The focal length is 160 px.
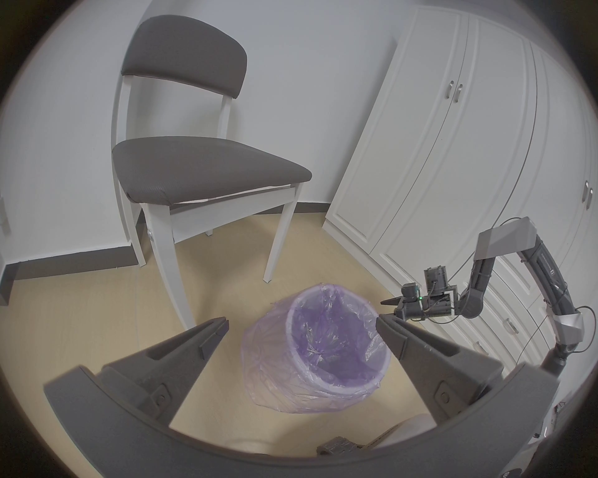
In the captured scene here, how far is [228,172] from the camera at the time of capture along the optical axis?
191 mm

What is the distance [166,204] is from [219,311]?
0.429m

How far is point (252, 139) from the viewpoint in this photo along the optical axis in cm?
69.2

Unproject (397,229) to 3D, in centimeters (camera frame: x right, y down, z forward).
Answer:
(49.5, -5.5, 72.5)

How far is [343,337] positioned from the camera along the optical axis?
0.360 m

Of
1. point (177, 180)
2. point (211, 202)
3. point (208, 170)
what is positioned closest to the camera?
point (177, 180)

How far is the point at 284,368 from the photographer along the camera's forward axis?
21.7 centimetres

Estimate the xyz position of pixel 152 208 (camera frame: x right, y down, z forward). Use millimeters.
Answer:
(-151, -34, 129)

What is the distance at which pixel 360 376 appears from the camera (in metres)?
0.228

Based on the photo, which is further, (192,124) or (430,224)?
(430,224)

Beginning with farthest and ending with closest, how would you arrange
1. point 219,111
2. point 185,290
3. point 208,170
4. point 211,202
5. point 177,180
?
point 219,111 > point 185,290 > point 211,202 > point 208,170 > point 177,180

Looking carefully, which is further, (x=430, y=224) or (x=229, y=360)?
(x=430, y=224)

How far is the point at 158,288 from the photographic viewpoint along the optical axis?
1.365ft

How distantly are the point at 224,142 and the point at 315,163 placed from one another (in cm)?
73.9

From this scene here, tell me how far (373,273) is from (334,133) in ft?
2.975

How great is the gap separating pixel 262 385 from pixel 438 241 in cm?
81.5

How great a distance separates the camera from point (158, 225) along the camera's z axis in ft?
0.474

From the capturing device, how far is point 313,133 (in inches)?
33.19

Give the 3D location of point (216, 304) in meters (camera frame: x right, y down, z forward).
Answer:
(-0.261, 0.204, 0.463)

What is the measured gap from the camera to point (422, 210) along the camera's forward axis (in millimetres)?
615

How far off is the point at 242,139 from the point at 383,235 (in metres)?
0.854

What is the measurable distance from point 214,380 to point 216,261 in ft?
1.395

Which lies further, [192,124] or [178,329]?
[192,124]
